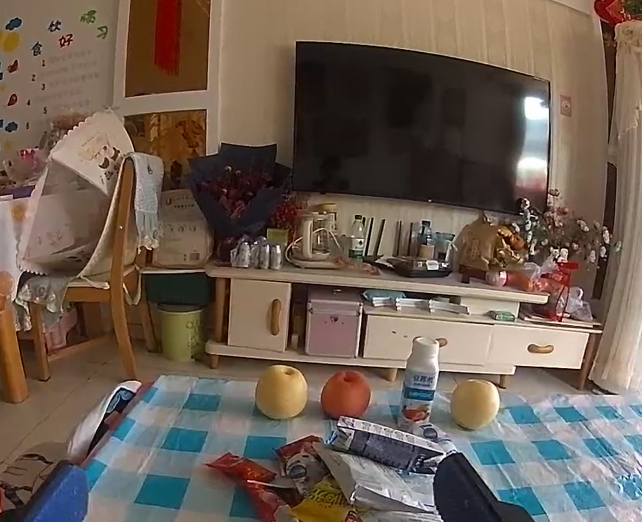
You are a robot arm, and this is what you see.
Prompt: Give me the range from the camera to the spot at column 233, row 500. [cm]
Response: about 42.1 centimeters

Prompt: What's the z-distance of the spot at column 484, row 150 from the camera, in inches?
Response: about 73.5 inches

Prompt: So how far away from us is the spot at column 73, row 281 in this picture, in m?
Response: about 1.441 meters

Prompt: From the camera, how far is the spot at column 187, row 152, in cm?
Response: about 190.0 centimeters

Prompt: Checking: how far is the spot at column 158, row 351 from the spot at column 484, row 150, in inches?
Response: about 70.6 inches

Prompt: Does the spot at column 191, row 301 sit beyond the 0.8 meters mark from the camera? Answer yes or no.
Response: yes

